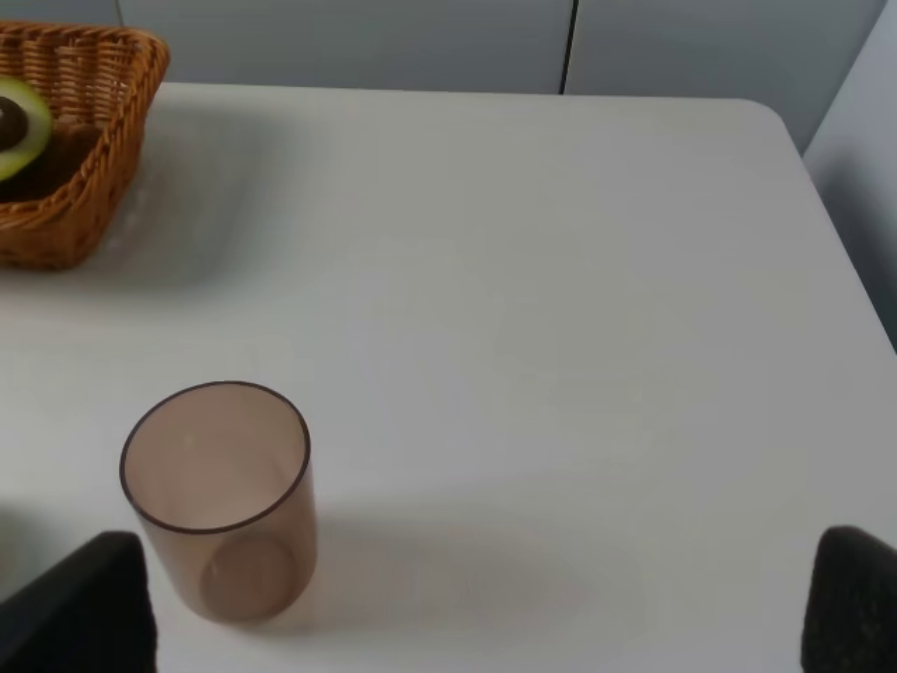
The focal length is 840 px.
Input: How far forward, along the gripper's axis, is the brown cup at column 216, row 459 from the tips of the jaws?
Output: Still 0.223 metres.
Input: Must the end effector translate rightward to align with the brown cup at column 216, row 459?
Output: No
